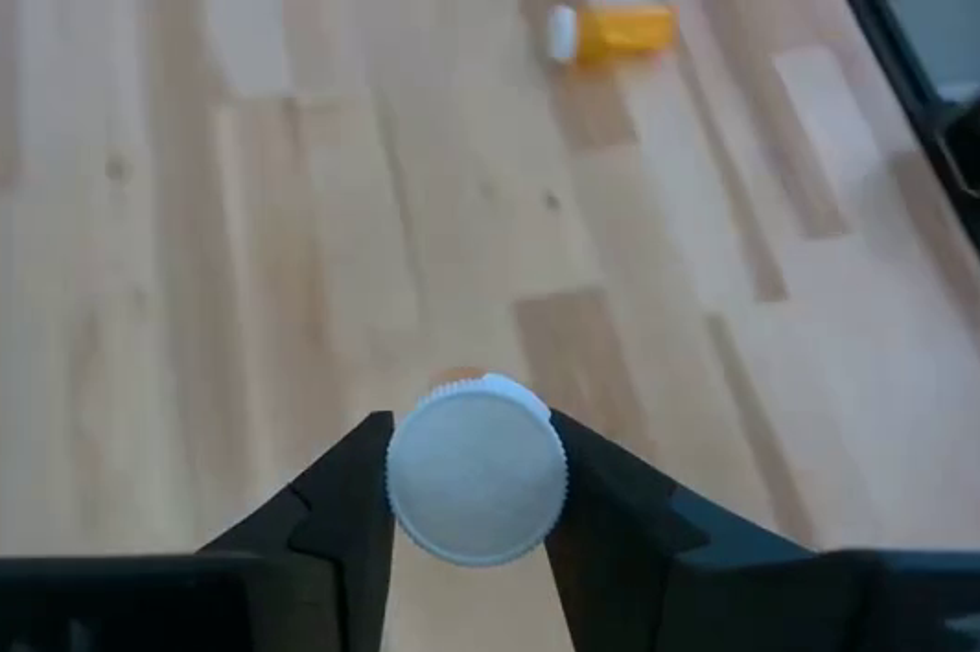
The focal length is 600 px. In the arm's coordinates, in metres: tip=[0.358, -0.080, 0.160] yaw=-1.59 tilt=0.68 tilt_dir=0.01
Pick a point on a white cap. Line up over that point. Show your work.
White cap: pixel (476, 450)
Going straight down, the gripper lands at: (461, 439)
Gap right in the picture ≈ 0.000 m
Gap up in the picture ≈ -0.005 m
Picture right, in the arm's axes = (cos(yaw), sin(yaw)) = (cos(-1.59), sin(-1.59)) = (-0.019, -1.000)
Picture up, in the arm's axes = (-sin(yaw), cos(yaw)) = (1.000, -0.019)
Move = gap right · picture right + gap up · picture up = 0.000 · (-0.019, -1.000) + (-0.005) · (1.000, -0.019) = (-0.005, 0.000) m
Goal = tip + move = (0.358, -0.080) + (-0.005, 0.000) = (0.353, -0.080) m
Length of the move = √((-0.005)² + 0.000²) = 0.005 m
Lined up before moving (within 0.02 m)? 0.005 < 0.02, so yes
